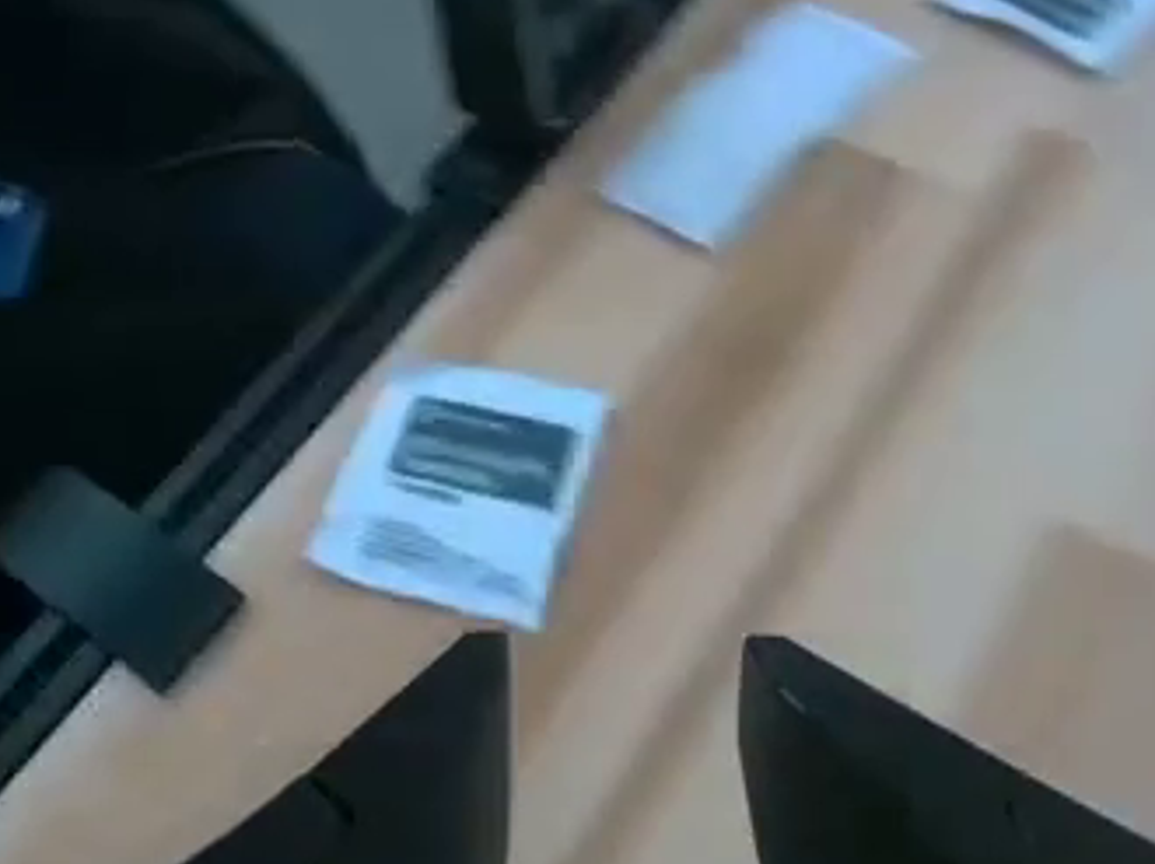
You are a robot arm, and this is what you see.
I'd like to know the distance between the white strip at (761, 117) and the square packet at (463, 494).
=> 0.129 m
How wide does the hand have to open to take the square packet at (463, 494)?
=> 0.053 m
Order the square packet at (463, 494) and the white strip at (761, 117) by distance to the camera: which is closest?
=> the square packet
